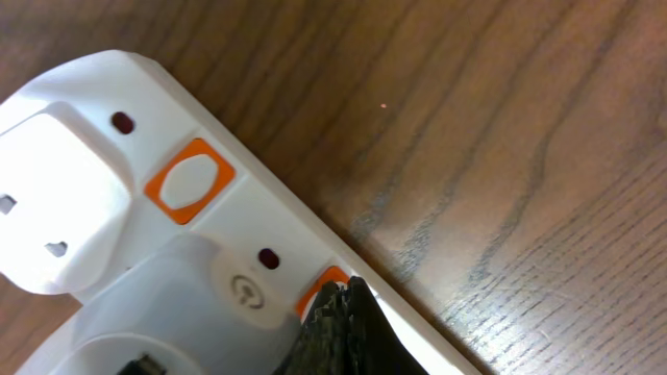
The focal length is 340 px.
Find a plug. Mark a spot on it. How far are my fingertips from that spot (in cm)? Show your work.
Where the fingertips would meet: pixel (329, 310), depth ≈ 9.5 cm
Plug: pixel (66, 198), depth ≈ 9.0 cm
Forward = object depth − fingertip depth = 9.0 − 9.5 = -0.5 cm
Right of the fingertips ≈ -7.1 cm
Down from the fingertips ≈ -3.2 cm
Total distance = √(forward² + right² + down²) = √((-0.5)² + (-7.1)² + (-3.2)²) = 7.8 cm
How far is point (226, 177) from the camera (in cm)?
9.6
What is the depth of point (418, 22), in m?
0.105
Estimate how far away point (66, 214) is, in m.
0.091
